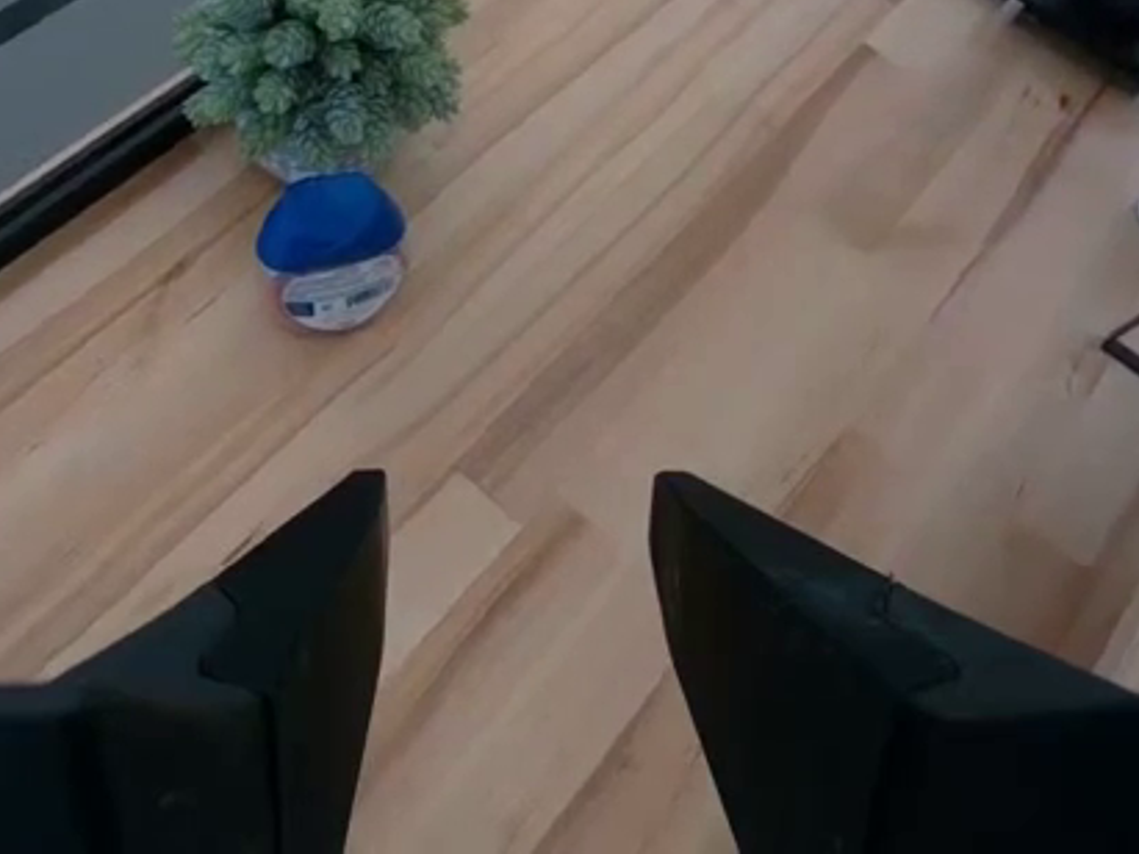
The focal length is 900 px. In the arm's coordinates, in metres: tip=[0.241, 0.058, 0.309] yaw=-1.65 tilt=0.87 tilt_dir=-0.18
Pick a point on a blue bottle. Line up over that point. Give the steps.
Blue bottle: pixel (333, 250)
Spot straight below the gripper: (386, 772)
Offset right in the image ~ -0.035 m
Offset up in the image ~ 0.208 m
Image right, in the arm's axes = (cos(yaw), sin(yaw)) = (cos(-1.65), sin(-1.65)) = (-0.079, -0.997)
Image up, in the arm's axes = (-sin(yaw), cos(yaw)) = (0.997, -0.079)
Move = offset right * image right + offset up * image up = -0.035 * (-0.079, -0.997) + 0.208 * (0.997, -0.079) = (0.210, 0.018) m
Goal = tip + move = (0.241, 0.058) + (0.210, 0.018) = (0.451, 0.076) m
Length of the move = sqrt(0.210**2 + 0.018**2) = 0.211 m
Already lined up (within 0.02 m)? 0.211 >= 0.02, so no
